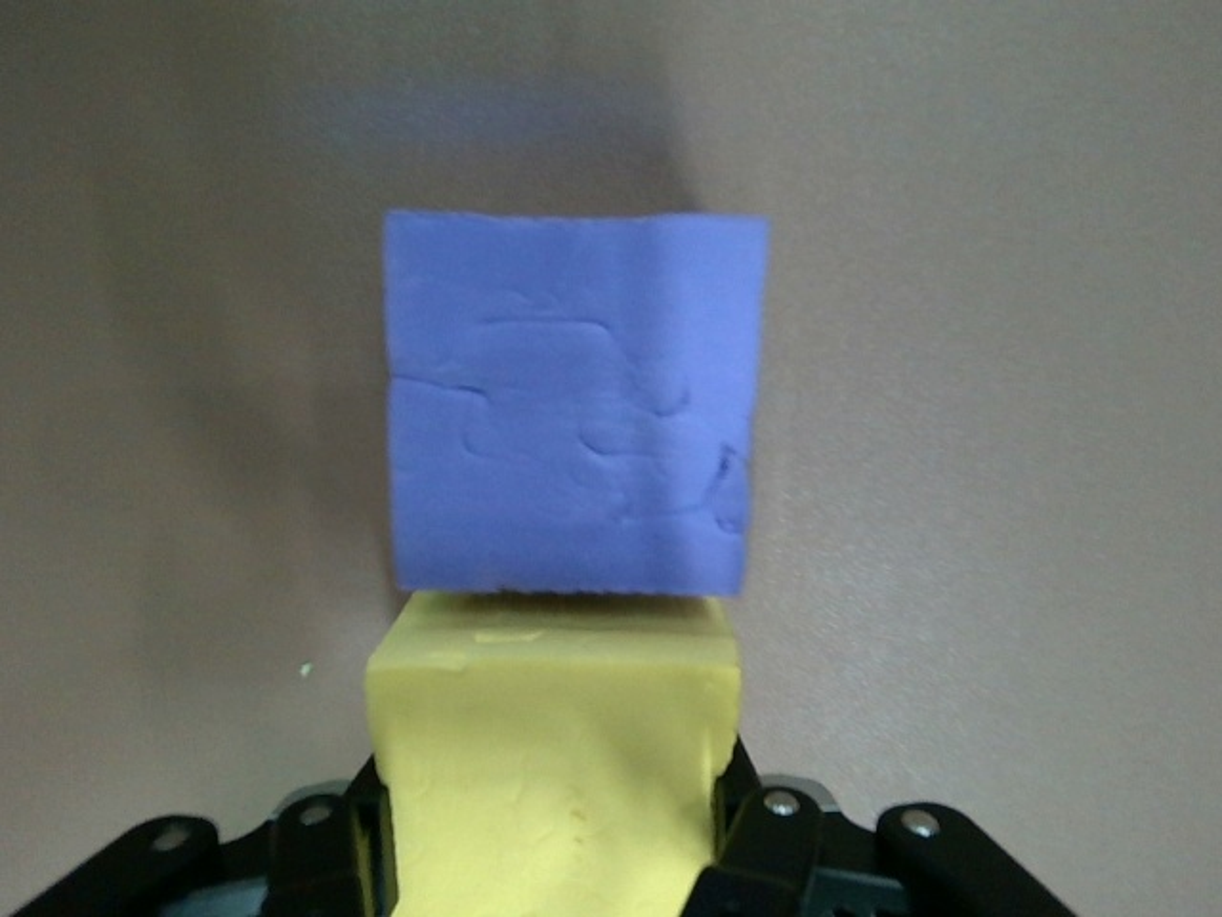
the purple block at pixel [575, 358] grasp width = 6 cm
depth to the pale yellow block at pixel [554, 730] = 12 cm
